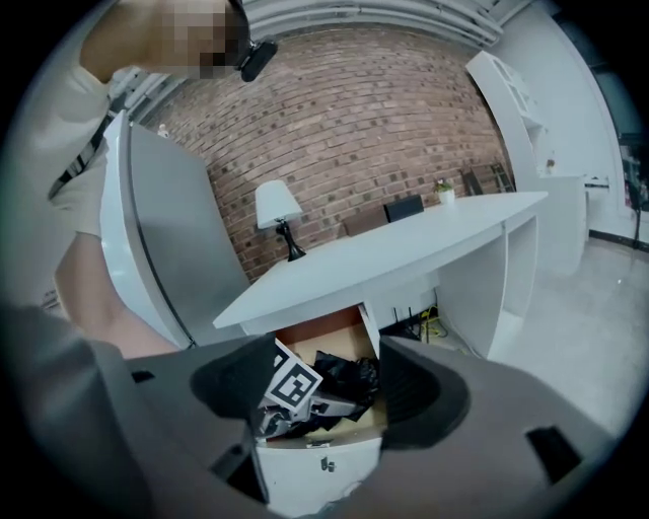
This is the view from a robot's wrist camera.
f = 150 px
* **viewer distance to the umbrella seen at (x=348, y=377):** 28.4 cm
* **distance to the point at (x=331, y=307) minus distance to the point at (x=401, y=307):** -64.6 cm
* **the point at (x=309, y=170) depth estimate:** 74.9 cm
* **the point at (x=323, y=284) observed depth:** 31.1 cm
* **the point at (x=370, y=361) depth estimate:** 31.2 cm
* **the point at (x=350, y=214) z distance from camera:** 80.9 cm
